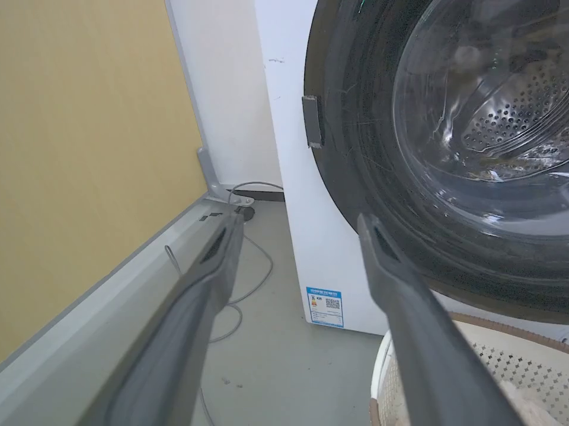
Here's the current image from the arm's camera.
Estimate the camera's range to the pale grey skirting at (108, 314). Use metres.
0.807 metres
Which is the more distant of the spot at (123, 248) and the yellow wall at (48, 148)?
The spot at (123, 248)
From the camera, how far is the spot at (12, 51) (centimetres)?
55.6 centimetres
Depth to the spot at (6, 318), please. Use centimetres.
61.6 centimetres
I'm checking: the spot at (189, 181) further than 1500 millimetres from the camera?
No
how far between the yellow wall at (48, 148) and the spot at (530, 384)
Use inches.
39.5 inches
